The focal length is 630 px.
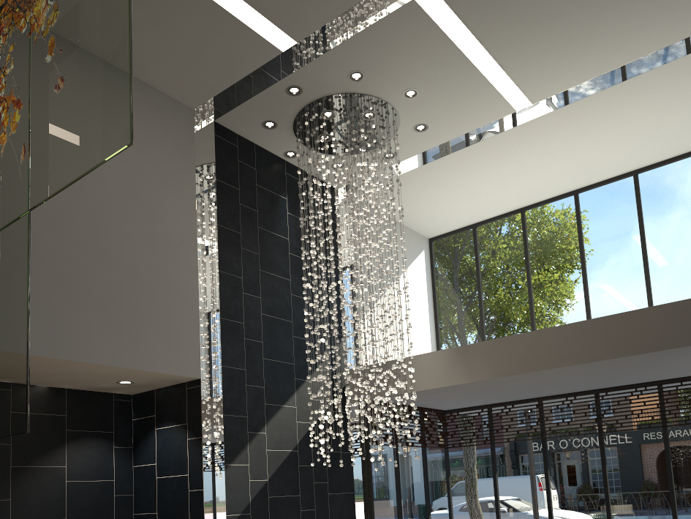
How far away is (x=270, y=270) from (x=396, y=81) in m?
2.59

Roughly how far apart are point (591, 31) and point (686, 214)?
3.50m

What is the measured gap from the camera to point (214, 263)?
744 cm

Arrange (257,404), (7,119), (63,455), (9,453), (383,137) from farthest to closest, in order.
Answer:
(383,137) > (257,404) > (63,455) > (9,453) > (7,119)

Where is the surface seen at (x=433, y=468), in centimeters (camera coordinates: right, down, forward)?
(146, 339, 1000)

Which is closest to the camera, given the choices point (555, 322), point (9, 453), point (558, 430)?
point (9, 453)

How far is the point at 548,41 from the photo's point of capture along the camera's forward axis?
7.17m

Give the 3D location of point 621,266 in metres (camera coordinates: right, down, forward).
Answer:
(4.07, 0.10, 9.54)

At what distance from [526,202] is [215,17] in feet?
19.3

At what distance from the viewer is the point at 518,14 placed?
22.3ft

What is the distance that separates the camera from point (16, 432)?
4.97ft

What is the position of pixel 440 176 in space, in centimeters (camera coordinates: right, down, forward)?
(138, -115, 969)

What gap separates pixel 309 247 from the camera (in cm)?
894

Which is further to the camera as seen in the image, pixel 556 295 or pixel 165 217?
pixel 556 295

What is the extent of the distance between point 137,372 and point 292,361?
7.33ft

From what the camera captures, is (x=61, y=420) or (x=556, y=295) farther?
(x=556, y=295)

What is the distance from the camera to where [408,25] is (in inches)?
270

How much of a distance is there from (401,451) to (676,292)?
14.8 ft

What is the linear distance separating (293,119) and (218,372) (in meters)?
3.20

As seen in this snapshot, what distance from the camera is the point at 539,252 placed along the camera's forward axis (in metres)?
10.4

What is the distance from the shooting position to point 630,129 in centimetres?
878

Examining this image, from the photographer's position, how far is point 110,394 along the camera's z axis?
23.9 ft

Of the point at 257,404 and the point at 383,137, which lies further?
the point at 383,137
